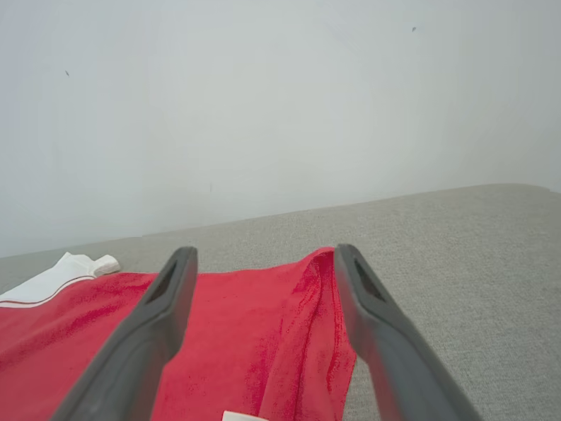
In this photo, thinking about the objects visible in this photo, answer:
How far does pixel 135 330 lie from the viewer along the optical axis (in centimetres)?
7.7

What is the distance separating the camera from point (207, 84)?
59.7 centimetres

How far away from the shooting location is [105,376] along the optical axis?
0.214ft

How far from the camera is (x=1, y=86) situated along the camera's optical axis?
608 millimetres

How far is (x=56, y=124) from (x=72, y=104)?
0.052m

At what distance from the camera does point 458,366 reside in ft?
0.757

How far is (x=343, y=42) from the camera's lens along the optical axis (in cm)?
56.5

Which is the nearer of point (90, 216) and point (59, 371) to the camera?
point (59, 371)

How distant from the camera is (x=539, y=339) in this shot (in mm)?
239

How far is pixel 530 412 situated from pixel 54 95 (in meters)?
0.760

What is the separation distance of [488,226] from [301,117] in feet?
1.160

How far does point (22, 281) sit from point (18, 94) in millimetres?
378

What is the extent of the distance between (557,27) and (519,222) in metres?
0.389

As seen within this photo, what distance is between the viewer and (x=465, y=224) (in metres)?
0.386

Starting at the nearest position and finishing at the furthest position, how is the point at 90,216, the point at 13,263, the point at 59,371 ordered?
the point at 59,371 → the point at 13,263 → the point at 90,216

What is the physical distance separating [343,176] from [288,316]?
419 mm

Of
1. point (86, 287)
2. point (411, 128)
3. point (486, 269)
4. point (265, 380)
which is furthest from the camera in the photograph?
point (411, 128)

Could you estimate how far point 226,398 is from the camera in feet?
0.766

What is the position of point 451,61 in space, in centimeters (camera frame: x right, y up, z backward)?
(27.9, 24.3, -57.1)

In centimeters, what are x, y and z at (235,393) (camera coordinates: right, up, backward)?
(-3.1, -12.7, -23.6)

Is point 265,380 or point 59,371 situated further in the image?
point 59,371

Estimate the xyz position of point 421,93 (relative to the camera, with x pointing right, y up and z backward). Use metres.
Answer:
(0.239, 0.198, -0.592)

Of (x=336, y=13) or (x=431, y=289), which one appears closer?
(x=431, y=289)
